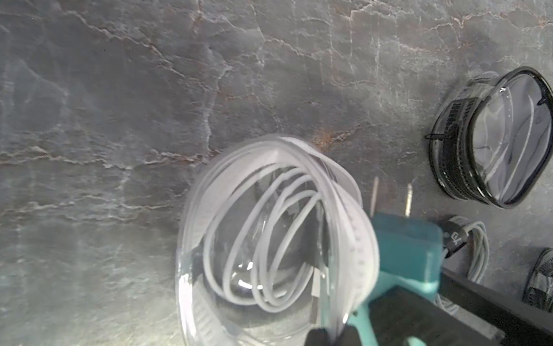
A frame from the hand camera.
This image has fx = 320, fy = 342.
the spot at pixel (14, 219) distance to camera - 13.5 centimetres.
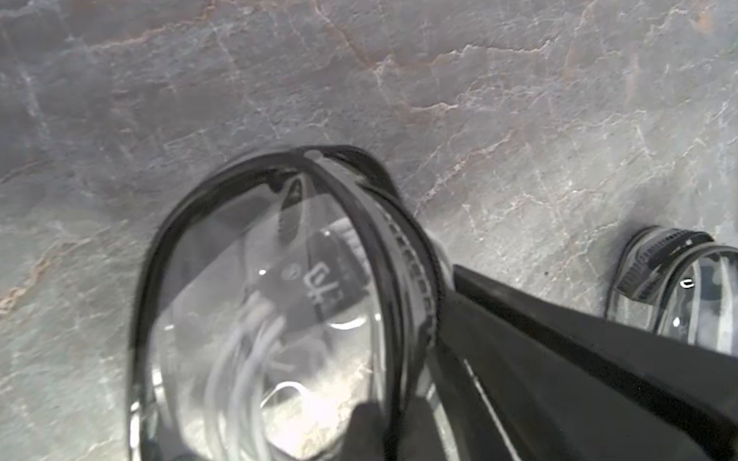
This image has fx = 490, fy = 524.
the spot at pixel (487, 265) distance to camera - 22.9 centimetres.
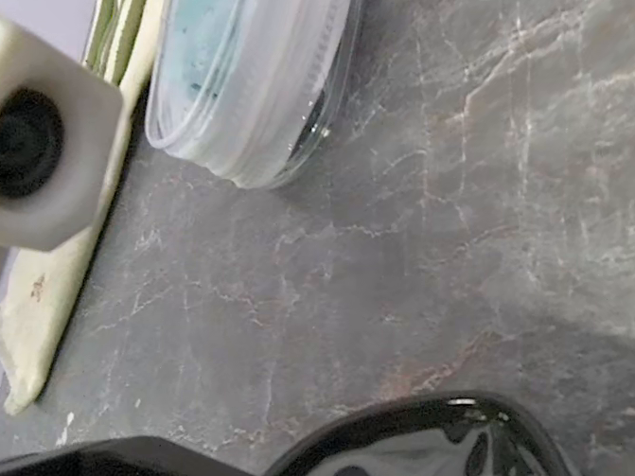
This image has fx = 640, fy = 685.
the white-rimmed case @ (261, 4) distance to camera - 21.2 centimetres.
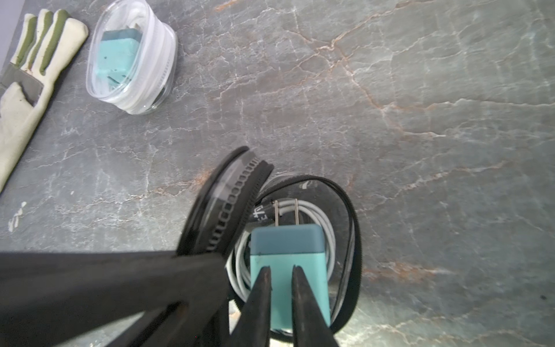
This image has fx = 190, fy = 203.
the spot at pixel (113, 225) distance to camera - 19.3 centimetres.
